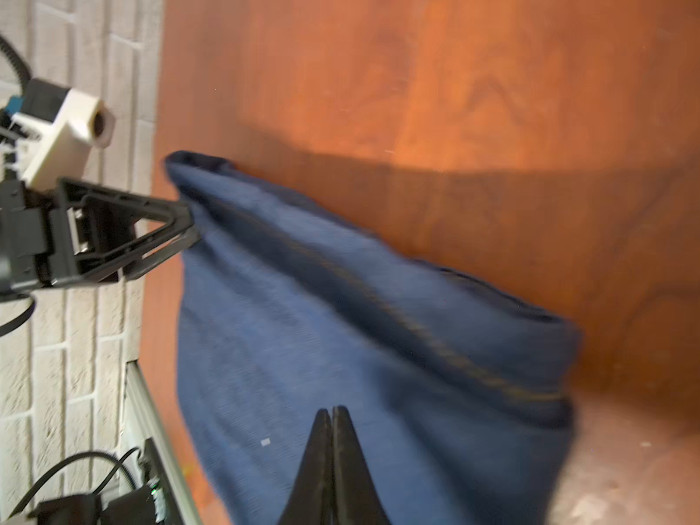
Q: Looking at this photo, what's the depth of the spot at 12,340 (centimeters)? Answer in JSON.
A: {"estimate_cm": 49.1}
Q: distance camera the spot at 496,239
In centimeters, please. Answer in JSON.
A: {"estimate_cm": 12.3}
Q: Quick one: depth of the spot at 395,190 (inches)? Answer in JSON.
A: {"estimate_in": 6.1}
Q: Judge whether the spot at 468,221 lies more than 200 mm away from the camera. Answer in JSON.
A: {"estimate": false}
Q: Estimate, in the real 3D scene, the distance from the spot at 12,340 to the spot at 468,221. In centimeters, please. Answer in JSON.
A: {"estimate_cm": 76.0}
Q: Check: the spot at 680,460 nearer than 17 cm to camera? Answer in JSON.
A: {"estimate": true}
